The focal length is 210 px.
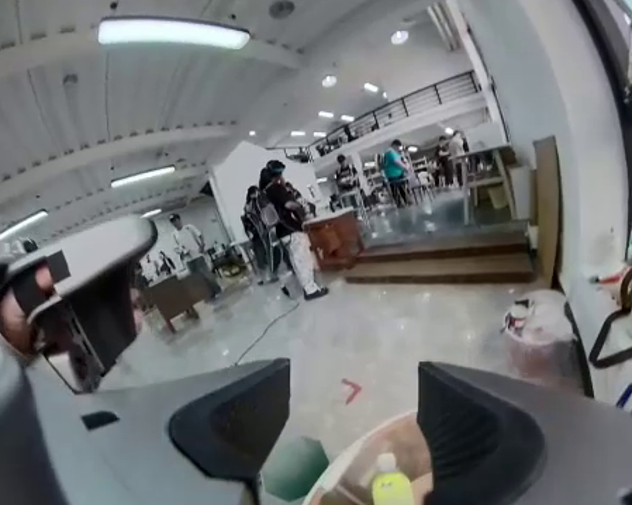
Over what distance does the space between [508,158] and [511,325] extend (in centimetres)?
255.0

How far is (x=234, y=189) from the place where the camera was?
5064 mm

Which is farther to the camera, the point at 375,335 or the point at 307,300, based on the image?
the point at 307,300

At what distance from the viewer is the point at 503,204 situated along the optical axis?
79.10 inches

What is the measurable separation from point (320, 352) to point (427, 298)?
0.905 meters

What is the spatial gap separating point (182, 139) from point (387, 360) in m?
4.044

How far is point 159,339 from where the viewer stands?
274.3 cm

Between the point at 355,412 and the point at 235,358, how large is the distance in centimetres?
121.9

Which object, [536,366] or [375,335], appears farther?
[375,335]

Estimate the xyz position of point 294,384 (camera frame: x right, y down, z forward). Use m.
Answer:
(-0.147, 0.797, 1.165)

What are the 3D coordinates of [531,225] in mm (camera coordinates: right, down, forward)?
(1870, -261, 1296)

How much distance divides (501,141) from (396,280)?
1653mm

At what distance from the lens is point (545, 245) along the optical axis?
3.269 ft

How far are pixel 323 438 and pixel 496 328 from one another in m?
1.086

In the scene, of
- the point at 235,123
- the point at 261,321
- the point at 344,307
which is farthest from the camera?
the point at 235,123

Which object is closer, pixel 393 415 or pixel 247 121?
pixel 393 415

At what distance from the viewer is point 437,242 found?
195.3 centimetres

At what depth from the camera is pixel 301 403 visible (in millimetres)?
1006

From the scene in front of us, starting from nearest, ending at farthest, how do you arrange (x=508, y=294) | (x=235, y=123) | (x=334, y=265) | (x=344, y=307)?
1. (x=508, y=294)
2. (x=344, y=307)
3. (x=334, y=265)
4. (x=235, y=123)

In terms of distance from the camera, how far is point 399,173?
4318 millimetres

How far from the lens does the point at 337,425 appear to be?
0.803 m

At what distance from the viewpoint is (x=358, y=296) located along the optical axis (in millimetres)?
1975

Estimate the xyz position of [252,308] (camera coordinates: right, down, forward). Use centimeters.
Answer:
(-82.5, 71.6, 267.3)
